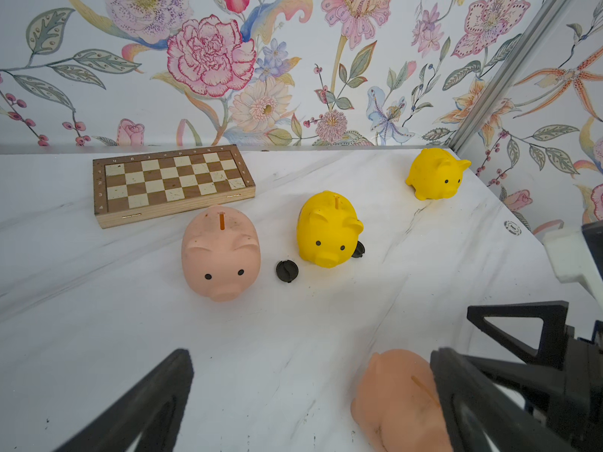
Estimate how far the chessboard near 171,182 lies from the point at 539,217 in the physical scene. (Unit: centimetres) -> approx 87.4 centimetres
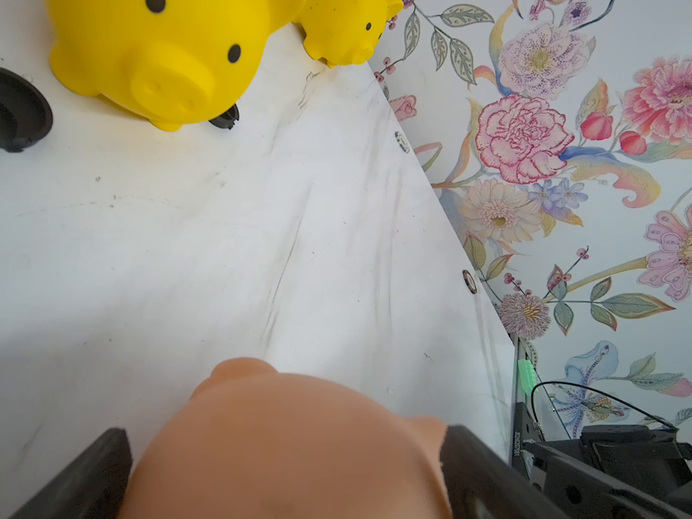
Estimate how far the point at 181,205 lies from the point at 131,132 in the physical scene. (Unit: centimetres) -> approx 4.5 centimetres
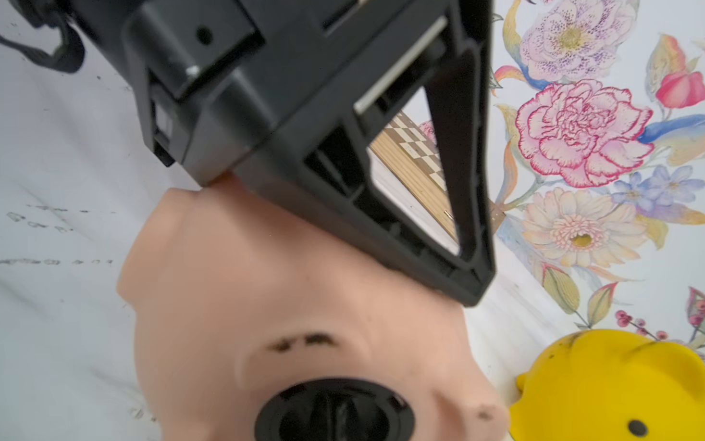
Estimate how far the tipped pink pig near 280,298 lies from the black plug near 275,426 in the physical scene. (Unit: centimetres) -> approx 3.6 centimetres
